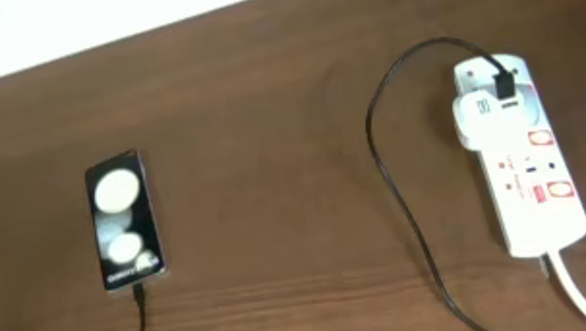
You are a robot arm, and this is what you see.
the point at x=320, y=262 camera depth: 61.4 centimetres
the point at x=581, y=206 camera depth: 57.0 centimetres
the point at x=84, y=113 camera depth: 78.3 centimetres
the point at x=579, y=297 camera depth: 54.2 centimetres
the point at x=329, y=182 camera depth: 65.7 centimetres
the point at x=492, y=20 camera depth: 71.7 centimetres
